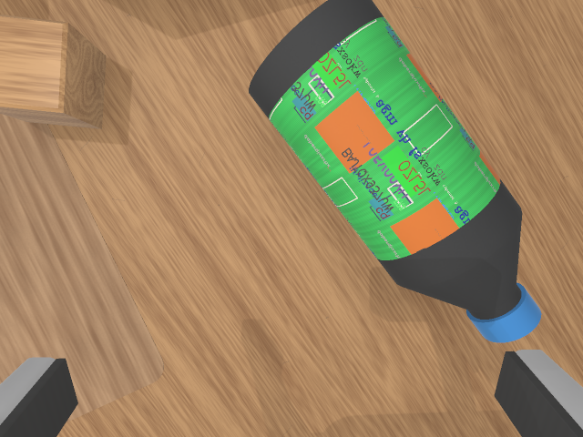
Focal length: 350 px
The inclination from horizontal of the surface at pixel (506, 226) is 21 degrees.
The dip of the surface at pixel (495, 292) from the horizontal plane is 34 degrees.
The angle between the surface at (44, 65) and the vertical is 90 degrees.
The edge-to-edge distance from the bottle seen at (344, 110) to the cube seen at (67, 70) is 79 mm.
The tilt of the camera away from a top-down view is 5 degrees.
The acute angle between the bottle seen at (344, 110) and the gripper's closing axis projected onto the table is 52 degrees.
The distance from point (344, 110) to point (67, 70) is 123 mm.
